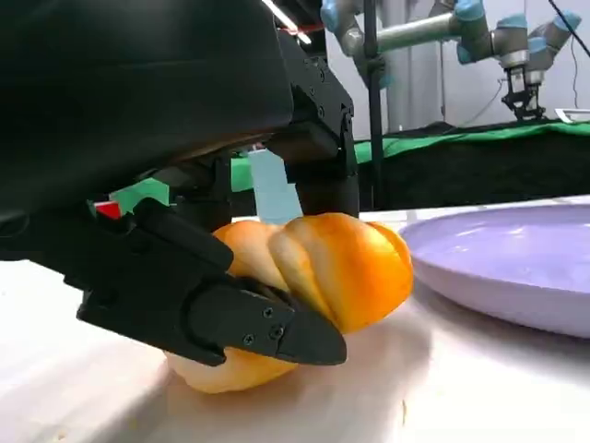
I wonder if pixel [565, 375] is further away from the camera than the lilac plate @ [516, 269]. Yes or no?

No

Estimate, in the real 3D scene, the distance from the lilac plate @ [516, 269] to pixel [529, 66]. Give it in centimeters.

Approximately 124.1 centimeters

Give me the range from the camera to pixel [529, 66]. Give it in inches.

Approximately 45.5 inches

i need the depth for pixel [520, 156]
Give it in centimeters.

Approximately 70.4 centimeters

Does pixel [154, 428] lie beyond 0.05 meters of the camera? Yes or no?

Yes

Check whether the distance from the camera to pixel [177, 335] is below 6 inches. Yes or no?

Yes

